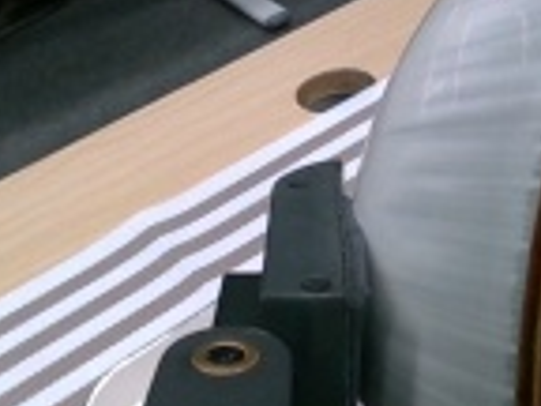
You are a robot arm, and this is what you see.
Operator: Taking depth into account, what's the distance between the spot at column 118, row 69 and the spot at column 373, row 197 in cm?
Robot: About 190.7cm
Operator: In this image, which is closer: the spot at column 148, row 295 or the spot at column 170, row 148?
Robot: The spot at column 148, row 295
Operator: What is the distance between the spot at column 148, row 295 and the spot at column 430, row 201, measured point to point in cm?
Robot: About 32.4cm
